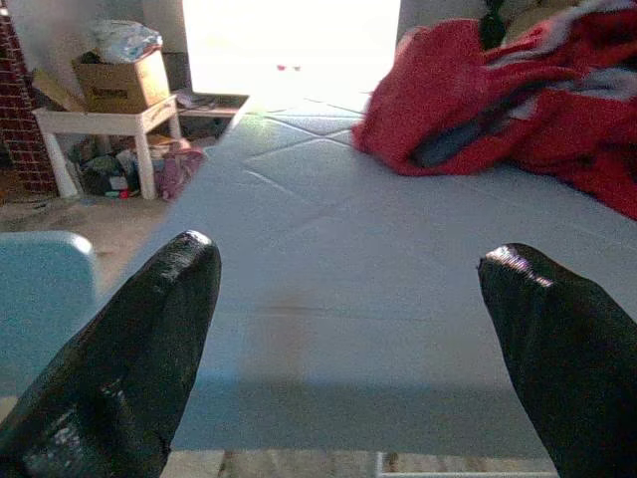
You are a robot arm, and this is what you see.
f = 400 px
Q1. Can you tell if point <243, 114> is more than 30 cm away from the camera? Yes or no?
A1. yes

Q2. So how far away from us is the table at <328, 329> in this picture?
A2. 17.2 cm

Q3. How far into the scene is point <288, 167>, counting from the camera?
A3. 32.5 cm

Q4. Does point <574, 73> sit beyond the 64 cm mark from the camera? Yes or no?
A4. no

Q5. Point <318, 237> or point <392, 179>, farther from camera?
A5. point <392, 179>

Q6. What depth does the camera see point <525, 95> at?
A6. 28.3 cm

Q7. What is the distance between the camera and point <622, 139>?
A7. 27.3 cm

